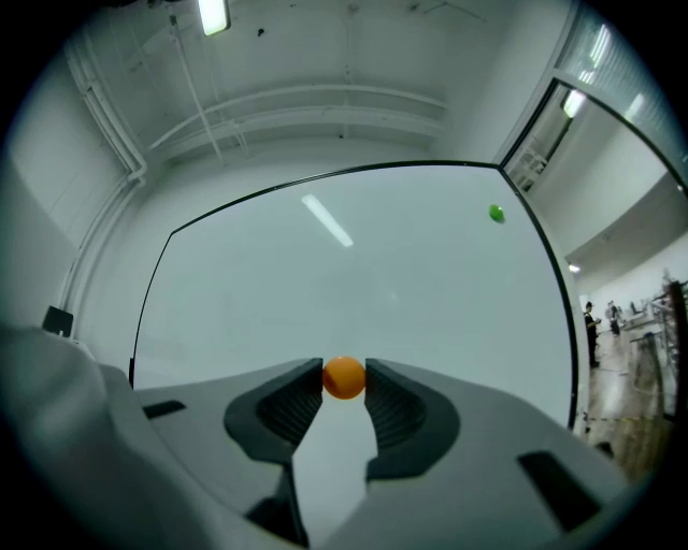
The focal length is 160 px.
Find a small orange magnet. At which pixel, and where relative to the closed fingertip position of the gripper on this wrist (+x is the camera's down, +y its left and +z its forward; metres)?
(344, 379), offset (0.020, -0.007, -0.006)

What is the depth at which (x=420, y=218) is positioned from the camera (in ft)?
0.80

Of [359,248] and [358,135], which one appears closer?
[359,248]

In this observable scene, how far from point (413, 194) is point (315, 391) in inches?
12.58

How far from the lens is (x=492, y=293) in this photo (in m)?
0.17

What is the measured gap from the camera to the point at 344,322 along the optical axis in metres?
0.21

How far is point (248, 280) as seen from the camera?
0.899 feet

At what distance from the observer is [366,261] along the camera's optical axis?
236 mm

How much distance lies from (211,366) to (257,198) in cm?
40.9

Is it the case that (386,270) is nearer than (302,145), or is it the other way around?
(386,270)

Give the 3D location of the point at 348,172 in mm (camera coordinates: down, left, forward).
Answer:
(-233, -8, 333)

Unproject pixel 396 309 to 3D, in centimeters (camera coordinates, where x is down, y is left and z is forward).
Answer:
(4.5, -6.5, 20.0)

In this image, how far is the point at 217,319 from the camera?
0.845 feet

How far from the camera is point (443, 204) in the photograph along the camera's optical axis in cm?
24.6

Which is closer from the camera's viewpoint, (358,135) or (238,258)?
(238,258)

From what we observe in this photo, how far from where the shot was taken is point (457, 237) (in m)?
0.22

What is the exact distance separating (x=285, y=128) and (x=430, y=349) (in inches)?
95.77

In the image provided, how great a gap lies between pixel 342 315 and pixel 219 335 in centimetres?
23.4
